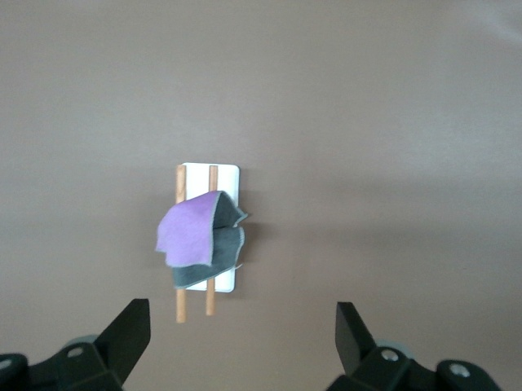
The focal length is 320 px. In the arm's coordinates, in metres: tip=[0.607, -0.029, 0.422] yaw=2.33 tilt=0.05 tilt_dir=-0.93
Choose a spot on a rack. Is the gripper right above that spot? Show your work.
Rack: at (229, 174)
Spot straight below the gripper: (270, 213)
Offset right in the picture ~ -0.072 m
Offset up in the picture ~ 0.074 m
Picture right, in the arm's axes = (cos(yaw), sin(yaw)) = (cos(2.33), sin(2.33)) = (-0.688, 0.725)
Picture up, in the arm's axes = (-sin(yaw), cos(yaw)) = (-0.725, -0.688)
Move = offset right * picture right + offset up * picture up = -0.072 * (-0.688, 0.725) + 0.074 * (-0.725, -0.688) = (-0.004, -0.103) m
Goal = tip + move = (0.607, -0.029) + (-0.004, -0.103) = (0.603, -0.132) m
Length of the move = sqrt((-0.004)**2 + (-0.103)**2) = 0.103 m
Lined up (within 0.02 m)? 0.103 >= 0.02, so no
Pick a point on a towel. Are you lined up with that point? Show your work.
Towel: at (196, 236)
Spot straight below the gripper: (270, 213)
Offset right in the picture ~ -0.101 m
Offset up in the picture ~ -0.013 m
Picture right, in the arm's axes = (cos(yaw), sin(yaw)) = (cos(2.33), sin(2.33)) = (-0.688, 0.725)
Picture up, in the arm's axes = (-sin(yaw), cos(yaw)) = (-0.725, -0.688)
Move = offset right * picture right + offset up * picture up = -0.101 * (-0.688, 0.725) + (-0.013) * (-0.725, -0.688) = (0.079, -0.064) m
Goal = tip + move = (0.607, -0.029) + (0.079, -0.064) = (0.686, -0.093) m
Length of the move = sqrt(0.079**2 + (-0.064)**2) = 0.102 m
Lined up (within 0.02 m)? 0.102 >= 0.02, so no
